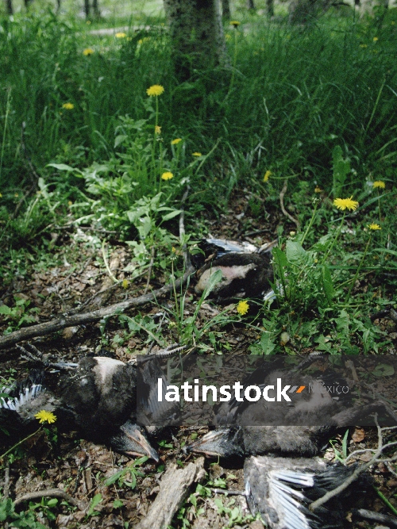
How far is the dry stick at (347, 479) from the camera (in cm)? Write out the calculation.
Edges: (381, 429), (312, 511)
Actual size: about 34.6 cm
Size in the image = sqrt((381 - 312)^2 + (511 - 429)^2) = 107 px
Focal length: about 380 px
Depth = focal length * actual size / size in the image = 380 * 34.6 / 107 = 122.9 cm
